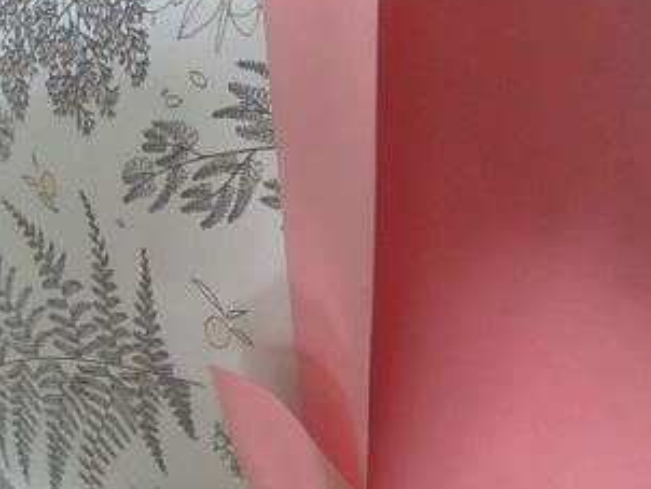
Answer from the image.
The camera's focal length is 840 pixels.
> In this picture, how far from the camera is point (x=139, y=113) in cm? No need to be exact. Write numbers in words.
Twenty centimetres
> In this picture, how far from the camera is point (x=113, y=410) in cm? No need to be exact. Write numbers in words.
Twenty-three centimetres
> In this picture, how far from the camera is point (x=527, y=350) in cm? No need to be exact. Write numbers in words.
Fourteen centimetres
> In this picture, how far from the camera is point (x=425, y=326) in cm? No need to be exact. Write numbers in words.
Fifteen centimetres
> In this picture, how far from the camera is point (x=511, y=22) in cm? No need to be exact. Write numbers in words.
Thirteen centimetres
